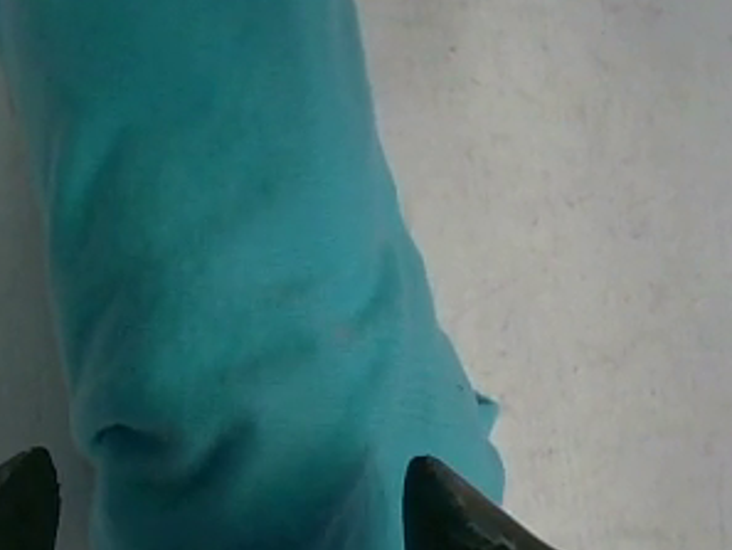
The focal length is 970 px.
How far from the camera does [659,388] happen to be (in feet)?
1.024

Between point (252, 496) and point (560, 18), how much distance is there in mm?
222

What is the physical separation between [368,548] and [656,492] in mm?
170

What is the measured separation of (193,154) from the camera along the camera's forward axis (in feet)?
0.513

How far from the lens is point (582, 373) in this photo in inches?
11.76

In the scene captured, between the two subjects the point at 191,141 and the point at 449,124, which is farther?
the point at 449,124

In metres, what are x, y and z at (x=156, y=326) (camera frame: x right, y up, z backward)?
(-0.033, -0.008, -0.151)

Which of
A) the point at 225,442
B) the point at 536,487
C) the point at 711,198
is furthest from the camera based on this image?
the point at 711,198

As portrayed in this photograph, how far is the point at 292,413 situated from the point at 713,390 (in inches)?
8.22

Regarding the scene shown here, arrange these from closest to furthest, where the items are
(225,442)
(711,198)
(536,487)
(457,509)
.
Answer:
(457,509), (225,442), (536,487), (711,198)

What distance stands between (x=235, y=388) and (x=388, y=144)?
0.144 metres

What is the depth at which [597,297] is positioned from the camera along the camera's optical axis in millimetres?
308

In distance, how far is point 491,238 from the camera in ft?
0.963

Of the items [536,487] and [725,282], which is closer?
[536,487]

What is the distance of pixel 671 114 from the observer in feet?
1.109

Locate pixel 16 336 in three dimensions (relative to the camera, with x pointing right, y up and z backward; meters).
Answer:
(-0.084, -0.015, -0.223)

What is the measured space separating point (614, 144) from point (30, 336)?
0.195 m

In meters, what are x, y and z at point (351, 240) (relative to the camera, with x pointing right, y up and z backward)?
(-0.003, 0.005, -0.165)

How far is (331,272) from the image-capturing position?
0.162 meters

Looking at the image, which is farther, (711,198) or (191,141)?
(711,198)

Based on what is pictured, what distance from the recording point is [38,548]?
0.430ft

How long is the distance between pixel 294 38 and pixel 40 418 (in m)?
0.114

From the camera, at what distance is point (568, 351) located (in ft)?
0.978
